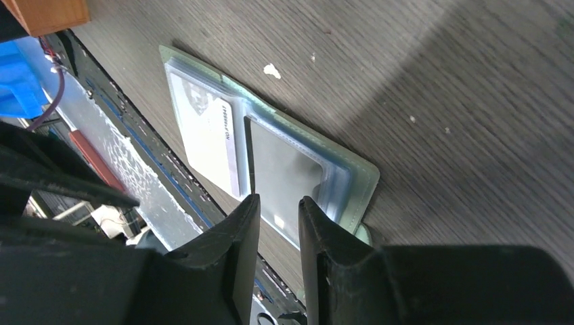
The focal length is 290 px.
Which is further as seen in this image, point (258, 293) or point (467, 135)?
point (258, 293)

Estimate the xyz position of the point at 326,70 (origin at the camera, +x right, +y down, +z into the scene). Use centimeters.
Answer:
(1.7, -3.8, 11.4)

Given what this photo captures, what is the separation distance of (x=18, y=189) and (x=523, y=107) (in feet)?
0.79

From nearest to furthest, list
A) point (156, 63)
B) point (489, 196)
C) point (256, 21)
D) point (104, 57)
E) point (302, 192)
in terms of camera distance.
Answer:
point (489, 196) → point (256, 21) → point (302, 192) → point (156, 63) → point (104, 57)

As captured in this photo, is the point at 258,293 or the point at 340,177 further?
the point at 258,293

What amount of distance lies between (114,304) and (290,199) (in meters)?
0.14

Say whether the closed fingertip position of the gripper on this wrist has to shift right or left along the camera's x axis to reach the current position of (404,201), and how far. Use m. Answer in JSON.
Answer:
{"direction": "right", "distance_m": 0.054}

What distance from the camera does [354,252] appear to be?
7.6 cm

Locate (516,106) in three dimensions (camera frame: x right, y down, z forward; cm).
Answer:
(6.2, -1.6, 7.7)

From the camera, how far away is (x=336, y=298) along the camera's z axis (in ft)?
0.17

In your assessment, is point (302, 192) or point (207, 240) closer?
point (207, 240)

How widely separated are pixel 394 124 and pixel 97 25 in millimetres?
286

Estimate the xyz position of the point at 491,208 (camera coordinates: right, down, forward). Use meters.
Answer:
(0.070, 0.014, 0.098)

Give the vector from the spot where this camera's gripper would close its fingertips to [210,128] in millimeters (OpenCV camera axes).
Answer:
(-44, -42, 39)

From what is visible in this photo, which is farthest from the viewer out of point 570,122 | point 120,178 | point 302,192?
point 120,178

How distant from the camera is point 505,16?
0.07 meters

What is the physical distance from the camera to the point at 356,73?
0.11 metres

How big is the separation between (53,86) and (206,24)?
67.7 centimetres

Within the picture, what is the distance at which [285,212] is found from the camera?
0.18 metres

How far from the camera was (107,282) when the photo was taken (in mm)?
32

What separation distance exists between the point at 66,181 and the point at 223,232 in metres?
0.10

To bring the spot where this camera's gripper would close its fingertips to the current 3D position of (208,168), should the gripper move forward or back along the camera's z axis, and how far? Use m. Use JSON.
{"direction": "forward", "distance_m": 0.076}

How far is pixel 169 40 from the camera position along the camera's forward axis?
7.36 inches

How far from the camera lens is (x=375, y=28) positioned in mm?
92

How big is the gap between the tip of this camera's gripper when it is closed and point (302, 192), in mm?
16

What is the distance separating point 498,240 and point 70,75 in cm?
54.2

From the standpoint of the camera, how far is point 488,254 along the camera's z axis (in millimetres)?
34
